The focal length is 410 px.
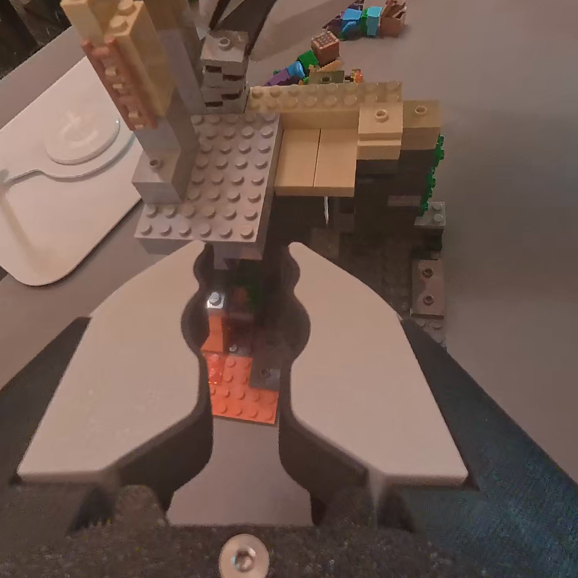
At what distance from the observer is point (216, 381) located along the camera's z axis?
22.2 cm

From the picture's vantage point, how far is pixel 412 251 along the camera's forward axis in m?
0.241

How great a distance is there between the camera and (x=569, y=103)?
0.922 ft

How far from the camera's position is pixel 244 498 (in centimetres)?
19.9

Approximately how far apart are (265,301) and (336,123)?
10.0 cm

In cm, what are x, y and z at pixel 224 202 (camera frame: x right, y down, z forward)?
(-2.6, -3.3, 15.5)

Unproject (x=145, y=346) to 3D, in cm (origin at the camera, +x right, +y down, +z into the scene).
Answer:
(-3.0, 1.2, 8.3)

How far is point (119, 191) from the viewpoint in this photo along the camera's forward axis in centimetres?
28.5

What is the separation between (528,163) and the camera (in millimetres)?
265

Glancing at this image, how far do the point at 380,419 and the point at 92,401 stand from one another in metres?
0.051

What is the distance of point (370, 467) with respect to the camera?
0.066m

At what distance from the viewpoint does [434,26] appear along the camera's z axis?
1.078 ft

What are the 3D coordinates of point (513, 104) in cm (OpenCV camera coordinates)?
(14.5, -12.2, 28.6)

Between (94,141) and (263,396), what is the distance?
0.756 ft

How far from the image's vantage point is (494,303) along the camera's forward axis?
0.751 feet
